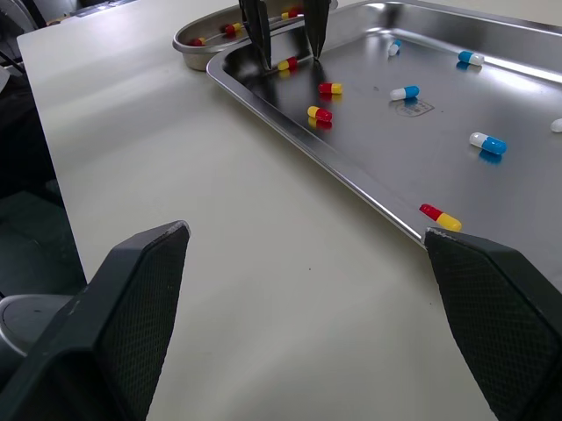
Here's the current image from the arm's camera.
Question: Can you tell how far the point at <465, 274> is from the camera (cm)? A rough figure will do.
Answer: 8 centimetres

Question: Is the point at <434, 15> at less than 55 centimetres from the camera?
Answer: yes

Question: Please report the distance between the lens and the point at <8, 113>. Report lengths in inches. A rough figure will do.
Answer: 31 inches

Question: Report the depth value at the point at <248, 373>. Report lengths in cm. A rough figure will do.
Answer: 12 centimetres

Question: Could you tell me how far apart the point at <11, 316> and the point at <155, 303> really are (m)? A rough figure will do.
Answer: 0.30 metres

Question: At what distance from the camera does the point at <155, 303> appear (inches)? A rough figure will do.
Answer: 3 inches

